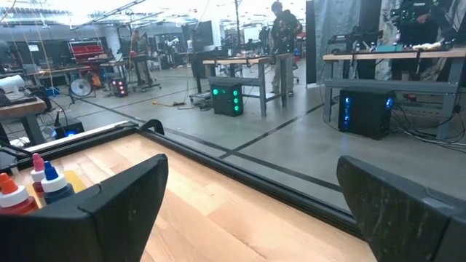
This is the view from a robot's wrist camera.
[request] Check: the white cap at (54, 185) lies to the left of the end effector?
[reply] yep
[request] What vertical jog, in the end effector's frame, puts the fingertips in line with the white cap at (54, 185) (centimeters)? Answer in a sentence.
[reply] In the tool frame, the white cap at (54, 185)'s up/down displacement from the approach line is 13 cm down.
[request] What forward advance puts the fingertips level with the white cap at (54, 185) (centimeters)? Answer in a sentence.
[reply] The approach-axis offset between the TCP and the white cap at (54, 185) is 18 cm.
